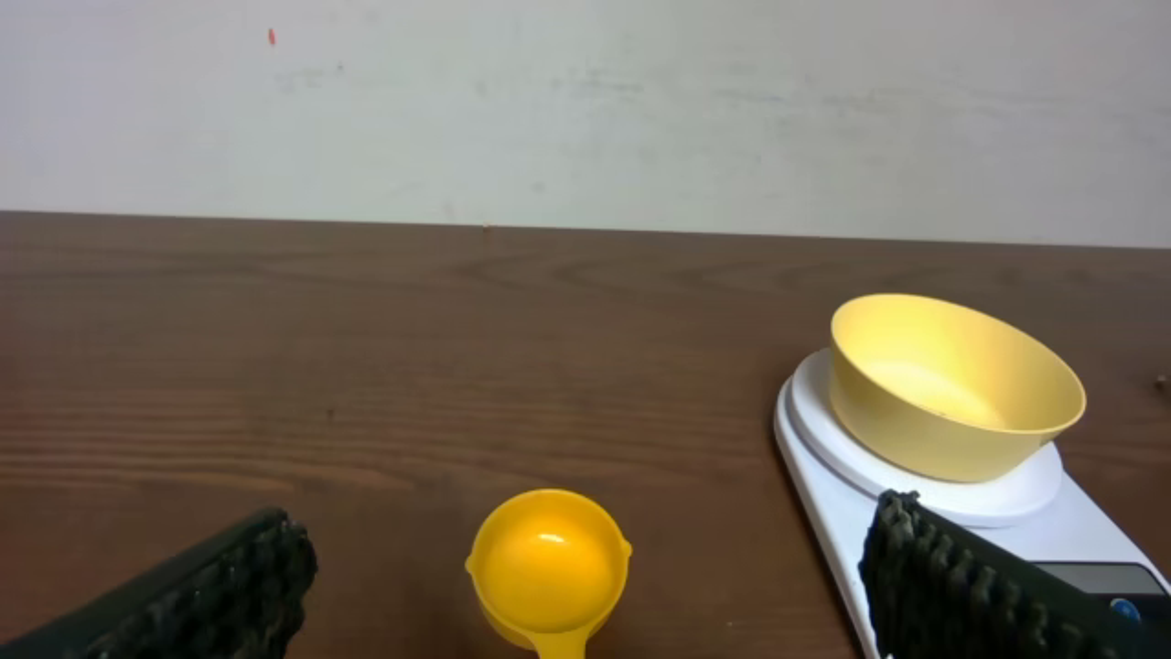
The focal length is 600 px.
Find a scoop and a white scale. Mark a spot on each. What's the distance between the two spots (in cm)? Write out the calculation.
Scoop: at (551, 548), depth ~ 27.3 cm
White scale: at (1027, 511), depth ~ 27.9 cm
Offset in the image plane ~ 22.6 cm
Depth offset = 27.9 - 27.3 = 0.6 cm
Straight-line distance = sqrt(offset in the image plane**2 + depth offset**2) = sqrt(22.6**2 + 0.6**2) = 22.6 cm
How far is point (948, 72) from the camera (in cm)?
56.7
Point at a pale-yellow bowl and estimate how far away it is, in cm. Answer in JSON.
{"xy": [957, 394], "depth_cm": 34.0}
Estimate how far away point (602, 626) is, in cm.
25.3
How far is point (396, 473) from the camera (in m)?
0.317
